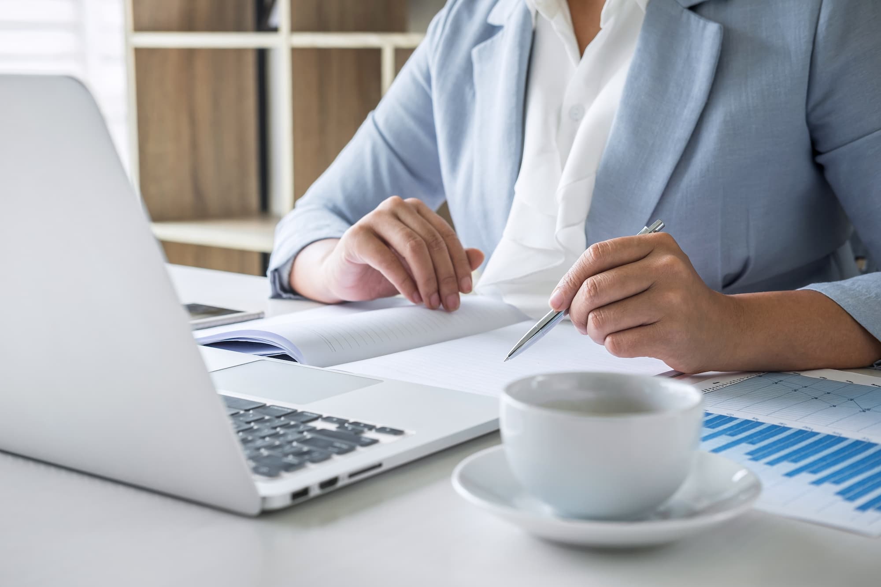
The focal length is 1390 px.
What does the silver pen measure lengthwise?
(A) 15.1 centimeters (B) 8.7 centimeters
(A)
how big is the white saucer lengthwise
(A) 14.7 centimeters (B) 26.2 centimeters
(A)
Can you estimate how wide the white coffee cup actually is?
(A) 9.4 centimeters (B) 4.5 centimeters
(A)
